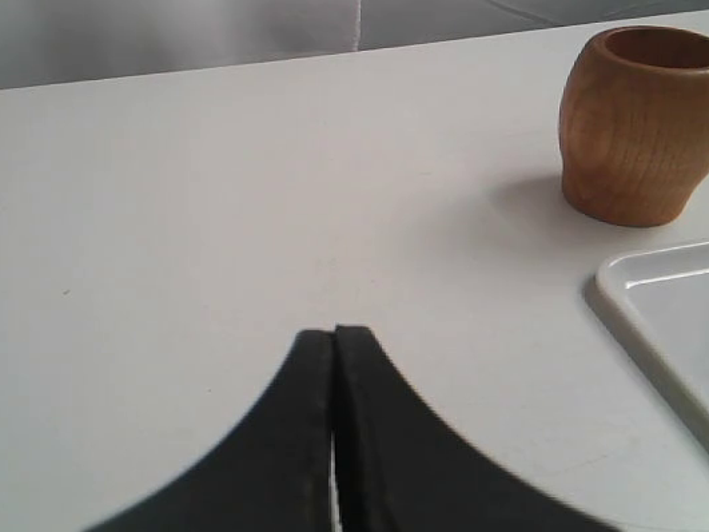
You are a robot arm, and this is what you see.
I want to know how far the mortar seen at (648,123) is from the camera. 0.36 m.
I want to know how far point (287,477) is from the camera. 0.07 m.
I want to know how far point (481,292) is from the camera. 0.38 m.
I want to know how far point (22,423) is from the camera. 0.35 m.
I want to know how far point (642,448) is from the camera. 0.30 m.
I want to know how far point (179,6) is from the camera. 0.62 m.
